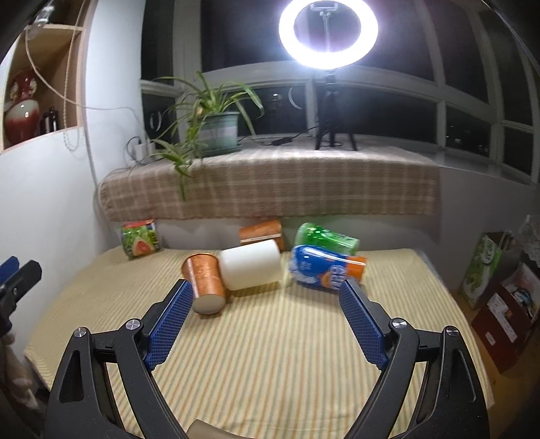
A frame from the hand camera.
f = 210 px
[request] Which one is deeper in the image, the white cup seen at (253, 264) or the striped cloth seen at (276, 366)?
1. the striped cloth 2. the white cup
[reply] 2.
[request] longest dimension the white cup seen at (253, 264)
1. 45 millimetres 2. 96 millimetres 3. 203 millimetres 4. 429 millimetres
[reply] 2.
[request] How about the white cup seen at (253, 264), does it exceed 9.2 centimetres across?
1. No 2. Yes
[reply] 1.
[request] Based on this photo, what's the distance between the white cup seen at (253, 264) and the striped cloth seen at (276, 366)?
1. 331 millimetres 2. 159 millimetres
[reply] 2.
